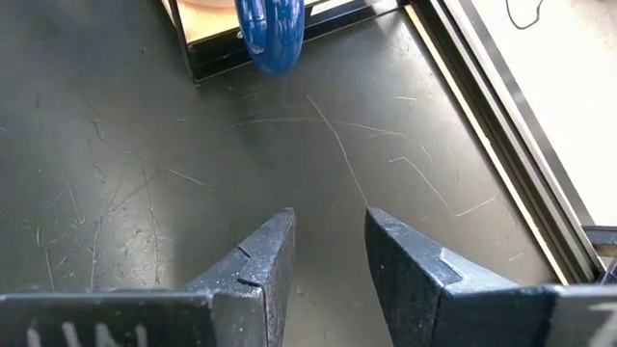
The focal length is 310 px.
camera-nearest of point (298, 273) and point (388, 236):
Point (388, 236).
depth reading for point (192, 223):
202 mm.
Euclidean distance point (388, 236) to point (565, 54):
2018 mm.
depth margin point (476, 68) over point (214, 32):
87 mm.
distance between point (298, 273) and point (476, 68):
223 mm.
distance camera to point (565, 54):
1537 mm.
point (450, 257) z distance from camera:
71 mm.
